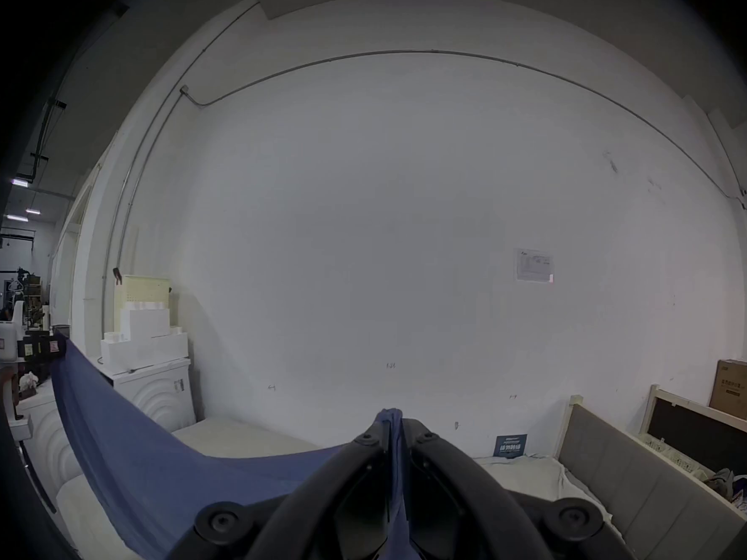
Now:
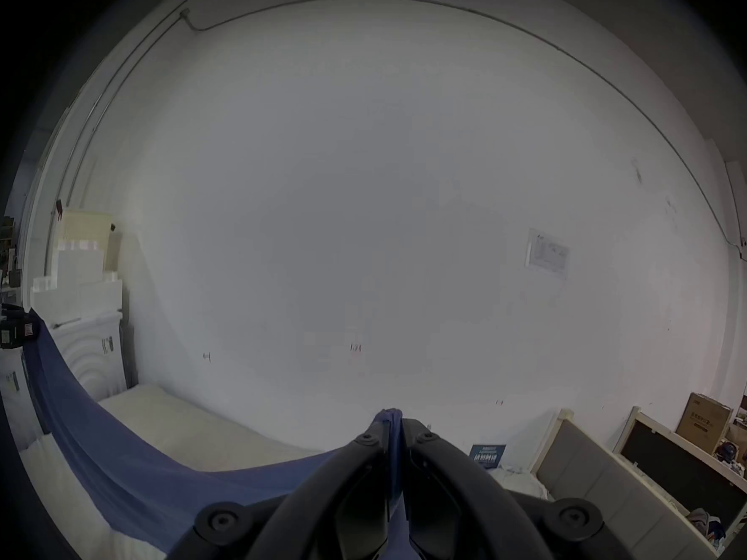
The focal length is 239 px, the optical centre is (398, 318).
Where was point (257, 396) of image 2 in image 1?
[316, 414]
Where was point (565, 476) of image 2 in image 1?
[580, 452]
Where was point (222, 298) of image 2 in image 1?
[282, 341]
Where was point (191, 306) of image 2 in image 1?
[255, 349]
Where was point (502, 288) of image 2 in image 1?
[497, 302]
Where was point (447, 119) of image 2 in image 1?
[432, 173]
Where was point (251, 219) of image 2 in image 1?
[296, 278]
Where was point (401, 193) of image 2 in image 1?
[407, 244]
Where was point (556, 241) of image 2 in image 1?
[538, 254]
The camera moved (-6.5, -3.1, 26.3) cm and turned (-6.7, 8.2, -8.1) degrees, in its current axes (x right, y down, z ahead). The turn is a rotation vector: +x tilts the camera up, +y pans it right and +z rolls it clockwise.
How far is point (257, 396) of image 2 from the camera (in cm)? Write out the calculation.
In image 1: (316, 414)
Lens distortion: too large to triangulate
Estimated depth ≈ 83.8 cm
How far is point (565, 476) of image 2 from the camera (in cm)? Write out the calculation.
In image 1: (580, 452)
Lens distortion: too large to triangulate
Estimated depth ≈ 67.8 cm
